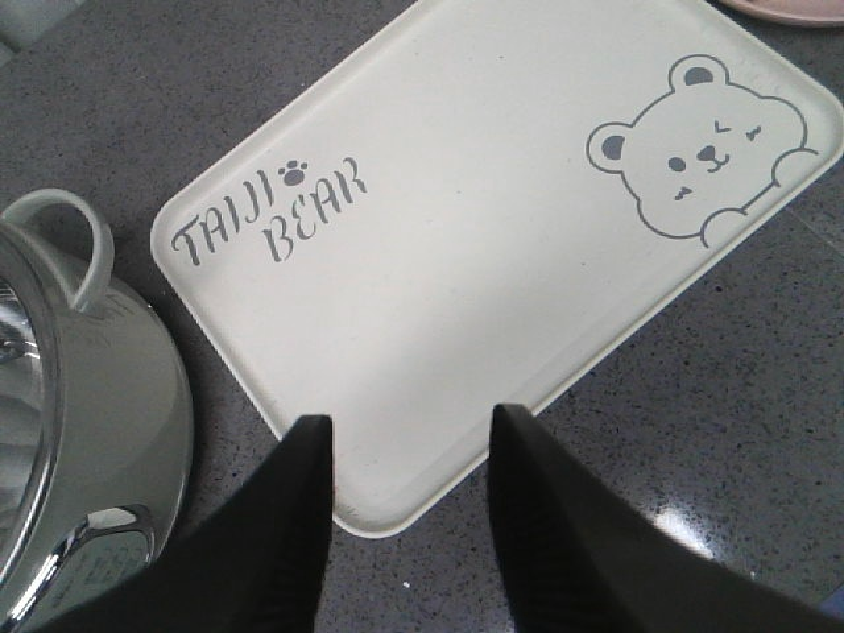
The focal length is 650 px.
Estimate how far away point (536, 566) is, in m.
0.089
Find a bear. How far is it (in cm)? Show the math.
Position in the image: (704, 150)
Edges: (635, 202), (760, 94)
Apparent span = √((760 - 635)² + (202 - 94)²) = 165 px
Actual span ≈ 10.2 cm
Depth = focal length · actual span / apparent span = 650 · 10.2 / 165 = 40.2 cm
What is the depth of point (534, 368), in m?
0.375
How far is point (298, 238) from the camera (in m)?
0.431
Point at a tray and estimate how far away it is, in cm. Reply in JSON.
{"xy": [491, 194], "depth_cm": 41.5}
